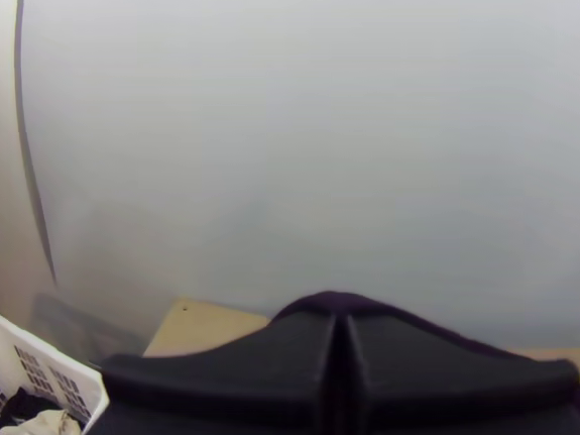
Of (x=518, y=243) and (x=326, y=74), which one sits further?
(x=518, y=243)

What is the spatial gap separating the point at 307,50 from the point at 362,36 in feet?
0.239

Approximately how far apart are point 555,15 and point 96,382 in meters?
0.867

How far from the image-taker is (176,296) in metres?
0.632

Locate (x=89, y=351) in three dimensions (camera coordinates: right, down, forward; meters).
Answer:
(-0.580, 0.370, 0.813)

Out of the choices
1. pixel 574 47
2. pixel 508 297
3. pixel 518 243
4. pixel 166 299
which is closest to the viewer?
pixel 574 47

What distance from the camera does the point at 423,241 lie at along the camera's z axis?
50.6cm

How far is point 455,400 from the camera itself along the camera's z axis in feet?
0.118

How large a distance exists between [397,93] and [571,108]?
0.893 ft

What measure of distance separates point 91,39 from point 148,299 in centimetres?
49.1

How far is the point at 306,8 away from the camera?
383 millimetres

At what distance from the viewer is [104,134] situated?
0.511m

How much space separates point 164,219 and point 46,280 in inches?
18.37

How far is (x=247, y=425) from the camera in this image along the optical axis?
4.1 cm

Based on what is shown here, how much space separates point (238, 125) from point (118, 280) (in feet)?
1.373

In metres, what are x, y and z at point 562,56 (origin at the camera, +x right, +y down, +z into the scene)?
(0.371, -0.232, 0.336)

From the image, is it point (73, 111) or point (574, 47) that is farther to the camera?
point (73, 111)

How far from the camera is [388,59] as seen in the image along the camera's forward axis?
397 millimetres

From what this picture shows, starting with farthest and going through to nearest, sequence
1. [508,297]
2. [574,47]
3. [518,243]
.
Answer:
1. [508,297]
2. [518,243]
3. [574,47]

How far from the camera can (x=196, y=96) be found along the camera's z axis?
1.511 feet

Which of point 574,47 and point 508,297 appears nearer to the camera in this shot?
point 574,47

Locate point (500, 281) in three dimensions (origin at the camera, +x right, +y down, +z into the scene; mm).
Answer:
(361, 112, 516)

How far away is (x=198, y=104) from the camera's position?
0.465 meters
